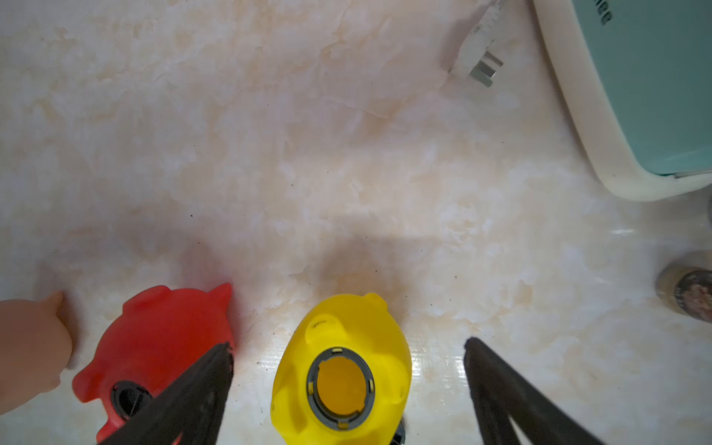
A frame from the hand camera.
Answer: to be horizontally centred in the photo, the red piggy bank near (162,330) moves right.
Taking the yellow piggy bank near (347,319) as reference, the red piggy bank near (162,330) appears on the left side in the photo.
